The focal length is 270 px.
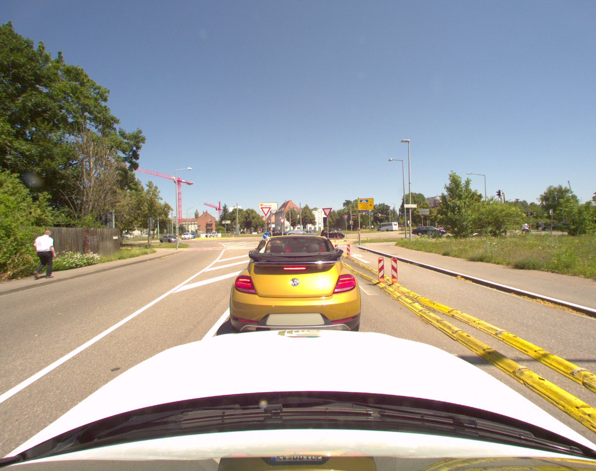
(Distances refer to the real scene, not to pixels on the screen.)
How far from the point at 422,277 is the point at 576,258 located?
5387mm

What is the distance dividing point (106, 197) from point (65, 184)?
4481 millimetres

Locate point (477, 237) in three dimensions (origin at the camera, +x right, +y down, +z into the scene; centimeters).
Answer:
(1450, 9, 2175)

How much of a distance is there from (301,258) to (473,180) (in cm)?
2478

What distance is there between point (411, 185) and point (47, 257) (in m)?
21.7

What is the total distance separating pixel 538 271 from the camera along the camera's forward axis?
7953 millimetres

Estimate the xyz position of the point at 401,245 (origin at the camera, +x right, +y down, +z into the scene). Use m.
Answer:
(7.65, 0.70, 19.82)

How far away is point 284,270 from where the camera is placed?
3541 mm

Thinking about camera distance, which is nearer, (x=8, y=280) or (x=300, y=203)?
(x=8, y=280)

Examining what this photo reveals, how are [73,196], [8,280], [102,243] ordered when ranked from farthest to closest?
[73,196] > [102,243] > [8,280]

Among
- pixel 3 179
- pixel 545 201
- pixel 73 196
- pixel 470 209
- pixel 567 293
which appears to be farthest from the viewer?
pixel 545 201

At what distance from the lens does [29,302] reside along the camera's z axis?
21.8 ft

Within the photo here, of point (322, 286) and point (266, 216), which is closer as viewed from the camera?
point (322, 286)

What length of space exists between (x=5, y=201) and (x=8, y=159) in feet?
23.9

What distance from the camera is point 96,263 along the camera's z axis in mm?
14721

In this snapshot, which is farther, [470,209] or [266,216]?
[470,209]

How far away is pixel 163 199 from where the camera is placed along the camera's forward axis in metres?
37.0

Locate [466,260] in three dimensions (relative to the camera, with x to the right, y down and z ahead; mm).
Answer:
(6872, 994, 11028)

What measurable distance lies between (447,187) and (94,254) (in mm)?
27206

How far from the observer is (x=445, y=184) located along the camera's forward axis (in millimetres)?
23890

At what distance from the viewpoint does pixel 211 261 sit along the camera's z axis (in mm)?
14502

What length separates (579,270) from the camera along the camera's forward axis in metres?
7.29

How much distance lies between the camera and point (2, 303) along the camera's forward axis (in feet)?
22.0
